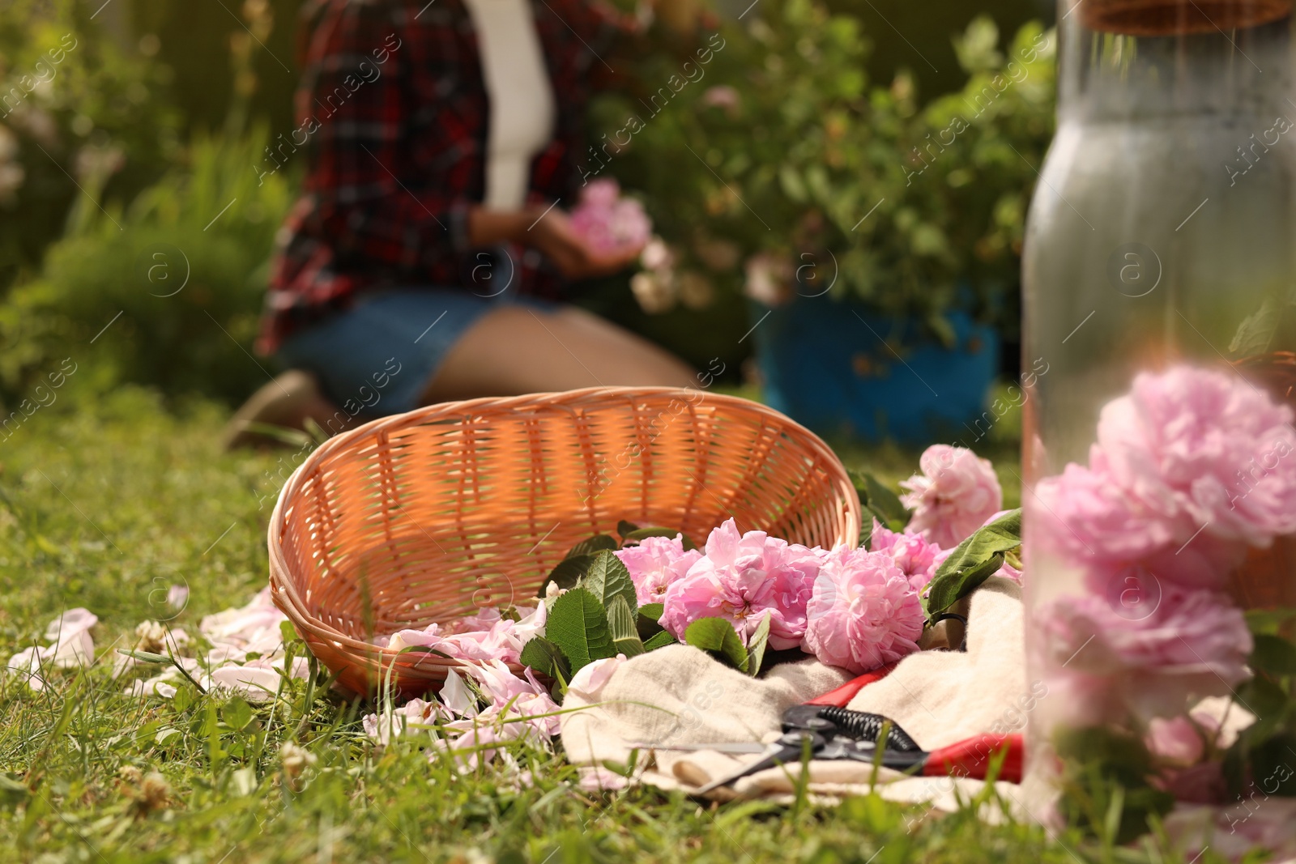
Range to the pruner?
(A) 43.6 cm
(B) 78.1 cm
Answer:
B
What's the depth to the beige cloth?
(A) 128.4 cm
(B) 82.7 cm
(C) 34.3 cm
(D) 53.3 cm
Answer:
B
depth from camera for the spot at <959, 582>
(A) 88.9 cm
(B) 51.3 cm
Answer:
A
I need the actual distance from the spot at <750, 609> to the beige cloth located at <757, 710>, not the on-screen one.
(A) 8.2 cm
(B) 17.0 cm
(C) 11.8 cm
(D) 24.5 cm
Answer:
A
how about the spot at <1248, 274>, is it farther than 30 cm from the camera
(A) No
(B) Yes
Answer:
B
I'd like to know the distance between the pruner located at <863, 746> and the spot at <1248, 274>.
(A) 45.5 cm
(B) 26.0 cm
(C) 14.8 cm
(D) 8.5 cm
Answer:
B
